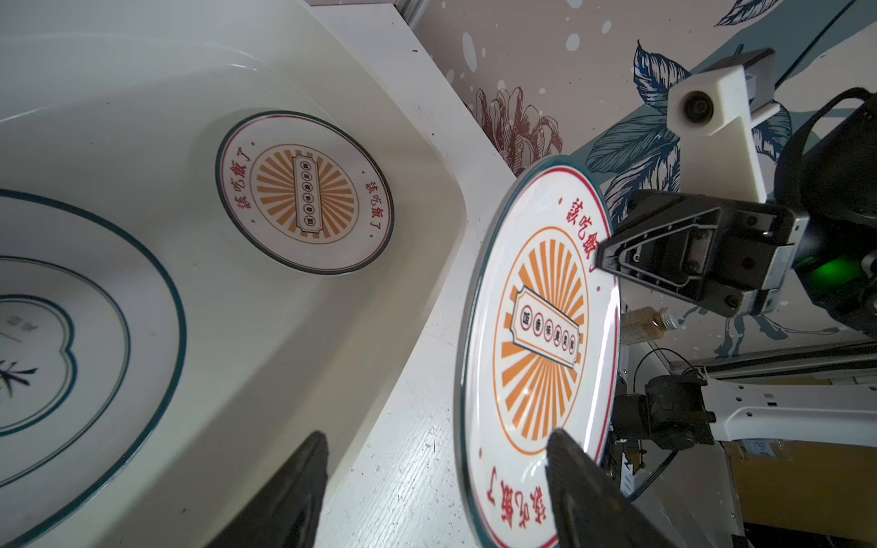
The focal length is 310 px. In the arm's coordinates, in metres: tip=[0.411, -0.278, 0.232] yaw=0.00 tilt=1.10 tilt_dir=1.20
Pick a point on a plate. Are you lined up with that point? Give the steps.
Plate: at (537, 362)
Spot straight below the gripper: (280, 453)
Gap right in the picture ≈ 0.070 m
Gap up in the picture ≈ 0.035 m
Picture right, in the arm's axes = (cos(yaw), sin(yaw)) = (cos(0.00), sin(0.00)) = (1.000, 0.000)
Picture up, in the arm's axes = (-sin(yaw), cos(yaw)) = (0.000, 1.000)
Move = gap right × picture right + gap up × picture up = 0.070 × (1.000, 0.000) + 0.035 × (0.000, 1.000) = (0.070, 0.035) m
New position = tip + move = (0.411, -0.278) + (0.070, 0.035) = (0.481, -0.243) m
Length of the move = √(0.070² + 0.035²) = 0.078 m
Lined up (within 0.02 m)? 0.078 ≥ 0.02, so no
